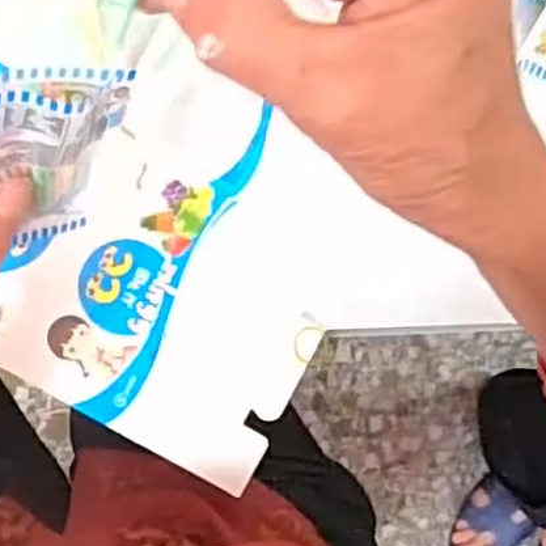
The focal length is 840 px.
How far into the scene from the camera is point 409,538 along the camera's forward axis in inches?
43.99

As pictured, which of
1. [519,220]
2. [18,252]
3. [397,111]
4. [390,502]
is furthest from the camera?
[390,502]

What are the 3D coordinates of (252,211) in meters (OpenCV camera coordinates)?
(-0.012, -0.031, 0.458)

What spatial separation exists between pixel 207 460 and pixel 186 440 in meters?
0.01

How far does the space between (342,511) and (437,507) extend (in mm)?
601

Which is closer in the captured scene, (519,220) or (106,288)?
(519,220)

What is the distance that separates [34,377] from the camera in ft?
1.37

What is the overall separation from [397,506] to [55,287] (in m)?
0.82

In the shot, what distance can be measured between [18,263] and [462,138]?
0.28 metres

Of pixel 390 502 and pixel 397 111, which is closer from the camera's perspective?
pixel 397 111

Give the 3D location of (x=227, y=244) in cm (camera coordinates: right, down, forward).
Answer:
(-2.5, -1.4, 45.2)

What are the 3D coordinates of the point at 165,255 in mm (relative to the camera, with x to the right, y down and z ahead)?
(-57, -8, 444)

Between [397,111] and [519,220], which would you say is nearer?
[397,111]

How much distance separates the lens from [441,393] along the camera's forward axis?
1165 mm

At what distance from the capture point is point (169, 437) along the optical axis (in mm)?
424

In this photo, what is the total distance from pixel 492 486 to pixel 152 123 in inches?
33.01

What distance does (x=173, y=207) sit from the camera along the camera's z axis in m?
0.45

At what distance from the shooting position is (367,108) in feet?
0.68

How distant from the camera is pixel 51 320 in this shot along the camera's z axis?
0.42 metres

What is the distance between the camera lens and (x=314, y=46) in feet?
0.66

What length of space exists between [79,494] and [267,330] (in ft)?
0.55

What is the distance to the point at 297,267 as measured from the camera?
17.90 inches

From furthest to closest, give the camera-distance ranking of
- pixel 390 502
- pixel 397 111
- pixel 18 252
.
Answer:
pixel 390 502 → pixel 18 252 → pixel 397 111
